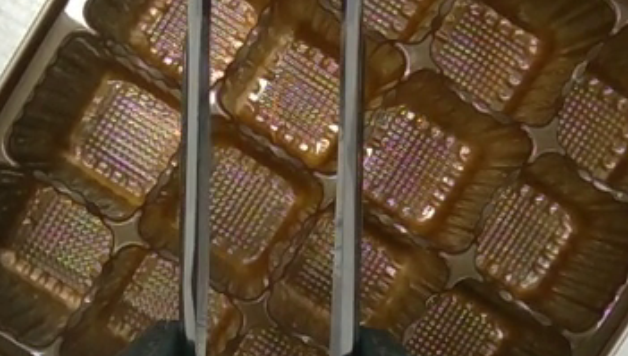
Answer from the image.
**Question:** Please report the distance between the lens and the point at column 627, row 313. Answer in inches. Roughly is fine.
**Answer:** Its depth is about 9 inches.

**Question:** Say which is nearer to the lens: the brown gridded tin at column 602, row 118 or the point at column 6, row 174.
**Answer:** The nearer one is the point at column 6, row 174.

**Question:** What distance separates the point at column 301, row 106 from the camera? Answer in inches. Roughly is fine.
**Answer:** Close to 10 inches.

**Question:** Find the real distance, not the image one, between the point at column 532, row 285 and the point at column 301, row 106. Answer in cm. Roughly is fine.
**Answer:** Straight line: 10 centimeters.

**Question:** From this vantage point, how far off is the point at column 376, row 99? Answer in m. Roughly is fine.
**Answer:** Around 0.26 meters.

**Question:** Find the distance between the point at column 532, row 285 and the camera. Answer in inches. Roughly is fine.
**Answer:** Depth: 10 inches.

